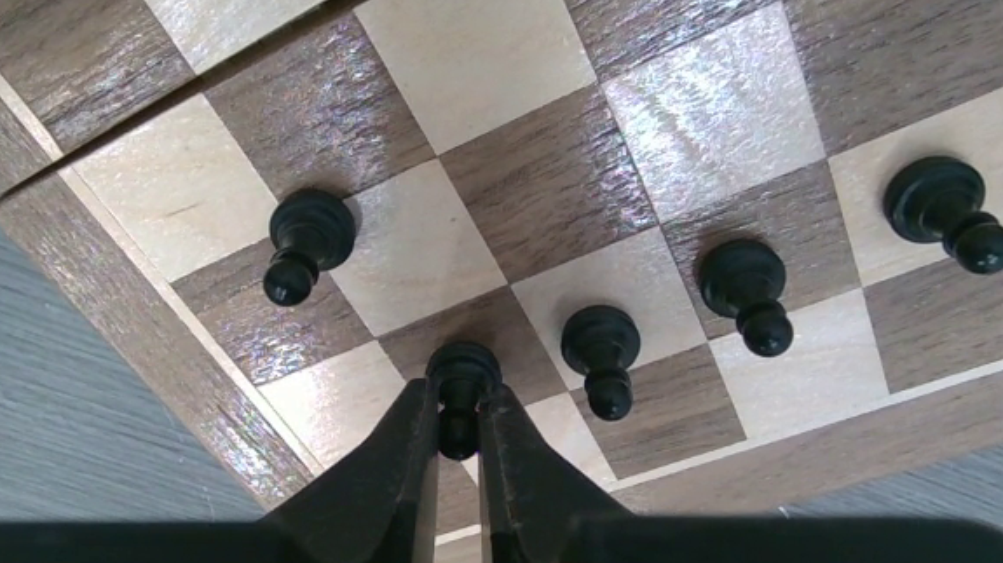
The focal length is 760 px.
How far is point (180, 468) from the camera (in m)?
0.218
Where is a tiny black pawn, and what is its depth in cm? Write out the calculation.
Position in the image: (313, 225)
Endpoints: (272, 217), (324, 269)
Size in the image = √((324 - 272)² + (269 - 217)²) = 74 px
Actual size ≈ 1.3 cm
Depth = focal length · actual size / size in the image = 760 · 1.3 / 74 = 13.4 cm
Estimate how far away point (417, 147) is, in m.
0.133
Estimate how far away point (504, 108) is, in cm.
12.9
